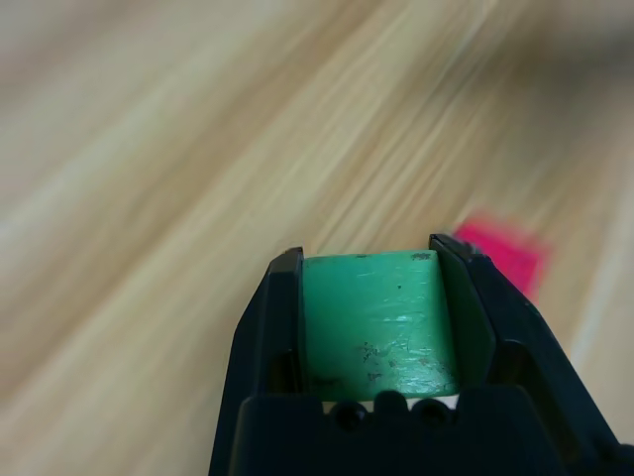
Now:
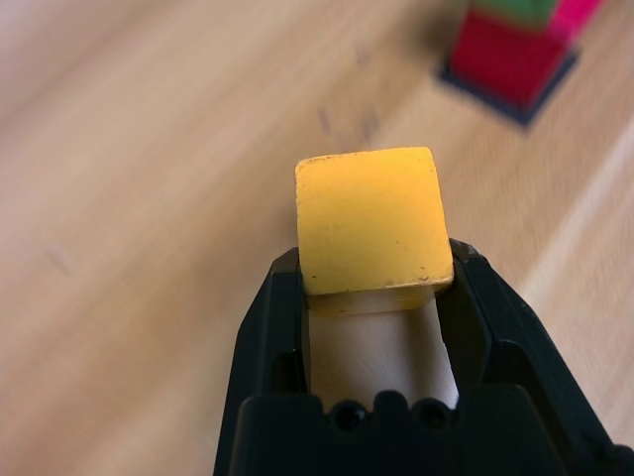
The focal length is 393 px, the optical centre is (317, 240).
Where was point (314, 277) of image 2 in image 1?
moved
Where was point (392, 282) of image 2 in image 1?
moved
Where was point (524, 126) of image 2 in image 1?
hidden
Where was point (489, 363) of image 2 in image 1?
on the gripper
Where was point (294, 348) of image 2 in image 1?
on the gripper
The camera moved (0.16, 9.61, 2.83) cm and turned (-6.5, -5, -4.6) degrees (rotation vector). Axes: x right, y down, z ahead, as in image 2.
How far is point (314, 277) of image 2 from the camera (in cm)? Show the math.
In image 1: it moved, so can't triangulate
Depth by eye ~ 10.5 cm
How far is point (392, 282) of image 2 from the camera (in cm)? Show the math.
In image 1: it moved, so can't triangulate
Depth by eye ~ 10.1 cm
